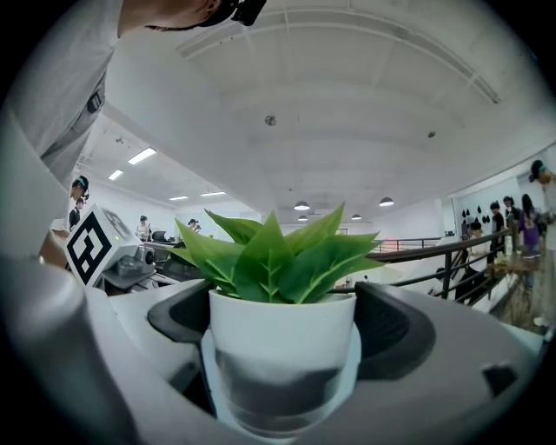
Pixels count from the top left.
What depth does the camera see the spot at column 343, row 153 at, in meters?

3.53 m

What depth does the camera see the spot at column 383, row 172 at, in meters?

4.03 m

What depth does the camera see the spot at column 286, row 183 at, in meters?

5.56 m

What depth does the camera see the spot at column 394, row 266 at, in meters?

4.67 m

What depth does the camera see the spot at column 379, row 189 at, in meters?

5.26 m

